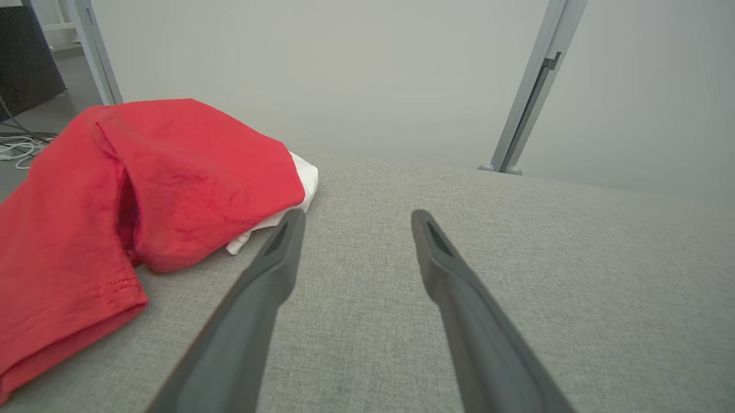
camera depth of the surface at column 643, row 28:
49.3 cm
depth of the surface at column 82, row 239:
16.0 cm
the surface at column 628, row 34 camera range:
50.2 cm
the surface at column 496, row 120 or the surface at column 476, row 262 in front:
the surface at column 476, row 262
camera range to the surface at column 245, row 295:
7.1 cm
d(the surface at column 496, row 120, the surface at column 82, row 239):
68.8 cm
